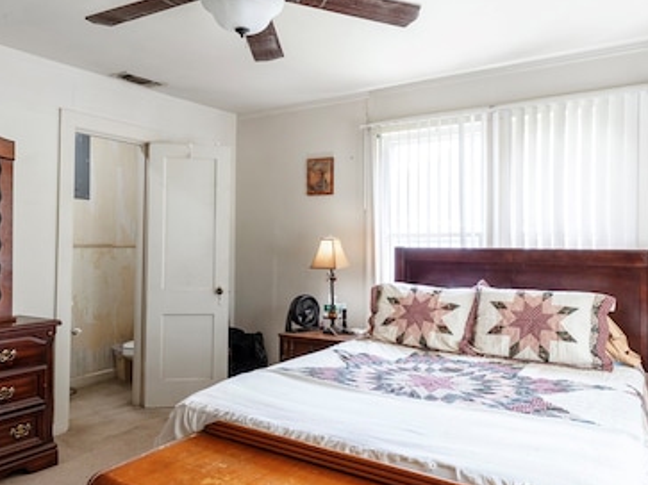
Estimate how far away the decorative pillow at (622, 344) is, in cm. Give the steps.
Edge pixels: (607, 318), (642, 369)
True size ≈ 34.1 cm
Size in the image = sqrt((642 - 607)^2 + (369 - 318)^2) = 62 px
Focal length ≈ 510 px
Depth = focal length * true size / size in the image = 510 * 34.1 / 62 = 280.5 cm
